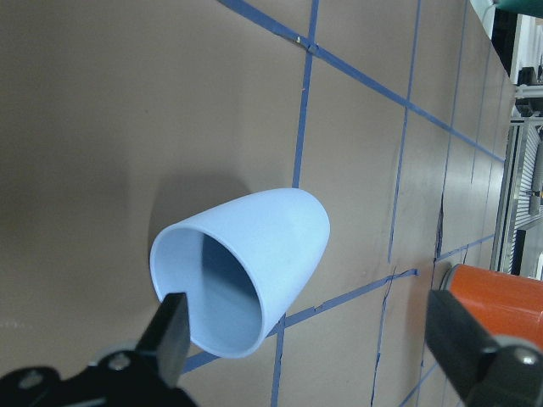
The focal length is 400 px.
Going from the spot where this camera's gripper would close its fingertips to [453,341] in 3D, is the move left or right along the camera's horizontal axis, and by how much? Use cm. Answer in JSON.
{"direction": "right", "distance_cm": 4.2}

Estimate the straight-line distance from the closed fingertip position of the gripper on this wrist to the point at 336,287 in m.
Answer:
0.278

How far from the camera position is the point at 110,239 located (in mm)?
210

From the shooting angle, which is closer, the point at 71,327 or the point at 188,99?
the point at 71,327

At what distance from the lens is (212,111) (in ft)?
0.843

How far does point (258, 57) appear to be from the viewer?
284mm

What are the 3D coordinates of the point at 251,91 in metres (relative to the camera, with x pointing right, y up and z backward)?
(-0.019, 0.079, -0.284)

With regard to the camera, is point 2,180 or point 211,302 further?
point 211,302

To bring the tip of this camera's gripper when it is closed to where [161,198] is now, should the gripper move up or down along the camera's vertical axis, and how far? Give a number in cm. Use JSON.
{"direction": "up", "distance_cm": 4.1}

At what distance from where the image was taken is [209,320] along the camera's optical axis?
0.241 metres

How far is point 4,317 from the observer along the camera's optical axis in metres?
0.174

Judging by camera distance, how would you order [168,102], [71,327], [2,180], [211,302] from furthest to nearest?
[211,302], [168,102], [71,327], [2,180]

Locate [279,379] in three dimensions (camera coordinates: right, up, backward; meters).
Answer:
(0.001, -0.160, -0.359)

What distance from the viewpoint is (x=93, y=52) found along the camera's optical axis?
0.628 feet

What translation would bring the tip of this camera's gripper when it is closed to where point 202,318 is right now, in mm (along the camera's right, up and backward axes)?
(-57, -32, -81)

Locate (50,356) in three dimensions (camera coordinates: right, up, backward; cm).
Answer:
(-11.1, -7.5, -19.2)

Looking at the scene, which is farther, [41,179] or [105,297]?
[105,297]

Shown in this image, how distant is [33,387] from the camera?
0.090 m

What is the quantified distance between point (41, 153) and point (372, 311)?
1.434 ft

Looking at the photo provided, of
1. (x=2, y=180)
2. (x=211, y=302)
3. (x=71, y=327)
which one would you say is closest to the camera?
(x=2, y=180)

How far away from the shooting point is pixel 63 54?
0.181m

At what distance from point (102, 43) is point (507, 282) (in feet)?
2.507

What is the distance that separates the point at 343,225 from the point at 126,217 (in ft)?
0.833

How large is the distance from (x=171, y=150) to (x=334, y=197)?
0.205m

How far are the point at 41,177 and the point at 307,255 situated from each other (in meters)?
0.147

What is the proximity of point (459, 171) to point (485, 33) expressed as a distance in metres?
0.302

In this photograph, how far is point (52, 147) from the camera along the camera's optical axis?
0.596 feet
